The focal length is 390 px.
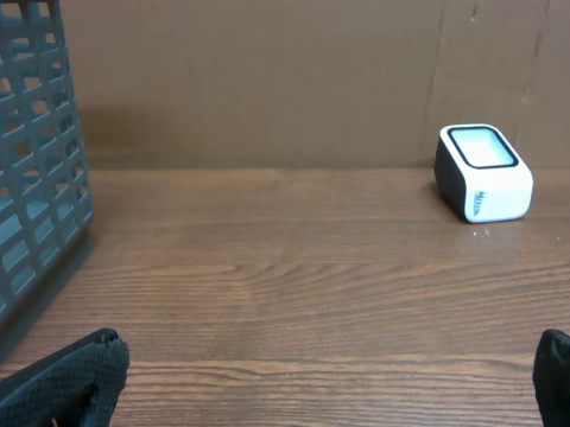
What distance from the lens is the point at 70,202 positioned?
39.6cm

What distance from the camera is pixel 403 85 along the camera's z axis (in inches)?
22.10

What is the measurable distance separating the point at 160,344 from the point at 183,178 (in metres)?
0.34

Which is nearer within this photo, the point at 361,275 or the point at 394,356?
the point at 394,356

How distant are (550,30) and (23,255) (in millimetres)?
671

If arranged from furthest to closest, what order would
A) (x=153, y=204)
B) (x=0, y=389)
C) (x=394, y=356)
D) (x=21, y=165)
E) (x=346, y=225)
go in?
1. (x=153, y=204)
2. (x=346, y=225)
3. (x=21, y=165)
4. (x=394, y=356)
5. (x=0, y=389)

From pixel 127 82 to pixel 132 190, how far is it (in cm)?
16.7

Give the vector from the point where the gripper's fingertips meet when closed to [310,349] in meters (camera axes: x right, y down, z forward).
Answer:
(0.012, 0.075, 0.213)

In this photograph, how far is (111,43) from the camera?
584 mm

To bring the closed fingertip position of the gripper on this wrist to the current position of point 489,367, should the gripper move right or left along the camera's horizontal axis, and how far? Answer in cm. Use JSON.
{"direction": "right", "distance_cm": 14.8}

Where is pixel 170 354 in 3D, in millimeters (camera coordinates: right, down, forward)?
(-90, 112, 315)

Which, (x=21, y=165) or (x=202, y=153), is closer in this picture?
(x=21, y=165)

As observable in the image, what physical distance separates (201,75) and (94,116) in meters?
0.19

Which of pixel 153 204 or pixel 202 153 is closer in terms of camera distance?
pixel 153 204

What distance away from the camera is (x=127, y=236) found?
0.47 m

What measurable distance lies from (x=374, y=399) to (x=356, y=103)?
1.438 feet

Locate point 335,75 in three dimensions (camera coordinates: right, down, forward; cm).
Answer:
(7.5, -20.5, 56.6)

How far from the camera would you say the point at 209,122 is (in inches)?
24.59

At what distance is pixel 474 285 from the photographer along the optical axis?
0.36m

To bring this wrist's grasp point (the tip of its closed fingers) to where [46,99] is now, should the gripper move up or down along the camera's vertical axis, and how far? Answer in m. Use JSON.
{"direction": "up", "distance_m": 0.130}

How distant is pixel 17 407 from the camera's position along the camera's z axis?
6.6 centimetres

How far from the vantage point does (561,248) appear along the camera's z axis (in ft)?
1.31

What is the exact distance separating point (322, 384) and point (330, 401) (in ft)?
0.05

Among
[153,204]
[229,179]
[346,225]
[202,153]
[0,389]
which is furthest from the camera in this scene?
[202,153]

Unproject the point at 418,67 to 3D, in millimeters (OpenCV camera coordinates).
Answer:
(195, -214, 546)

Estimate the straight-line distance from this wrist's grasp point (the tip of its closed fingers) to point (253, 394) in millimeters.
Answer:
208

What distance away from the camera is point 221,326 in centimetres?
33.7
